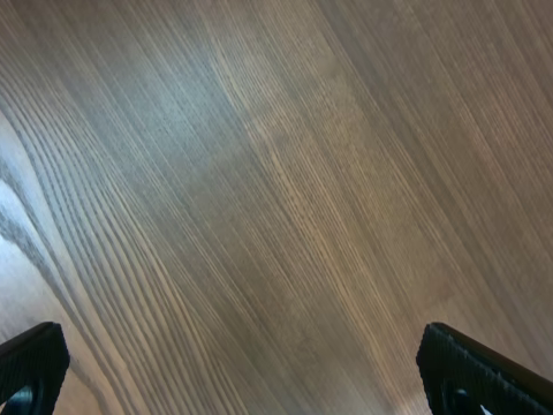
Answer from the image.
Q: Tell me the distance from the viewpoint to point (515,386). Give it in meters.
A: around 0.067 meters
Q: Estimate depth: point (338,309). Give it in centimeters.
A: around 34.5 centimeters
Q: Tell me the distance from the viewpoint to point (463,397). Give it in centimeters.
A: around 8.4 centimeters
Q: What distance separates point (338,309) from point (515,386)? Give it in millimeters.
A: around 286 millimeters
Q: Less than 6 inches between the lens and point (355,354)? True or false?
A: false
